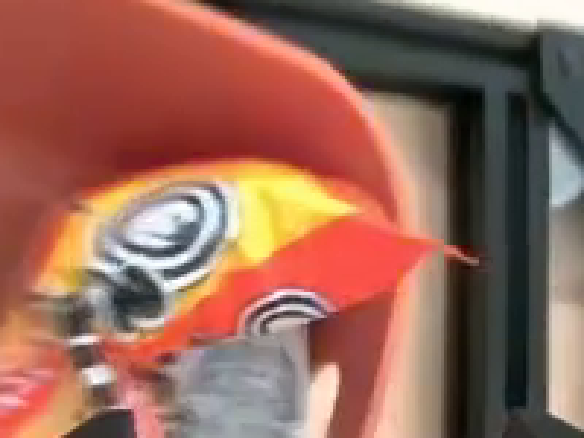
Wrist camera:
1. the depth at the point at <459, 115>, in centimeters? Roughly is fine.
27 centimeters
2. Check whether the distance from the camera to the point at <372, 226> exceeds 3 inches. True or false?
true
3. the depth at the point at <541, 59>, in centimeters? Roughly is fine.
27 centimeters
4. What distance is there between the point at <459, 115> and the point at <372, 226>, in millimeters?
105 millimeters
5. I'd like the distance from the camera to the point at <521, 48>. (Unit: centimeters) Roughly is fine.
27 centimeters
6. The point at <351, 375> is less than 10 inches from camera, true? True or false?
true
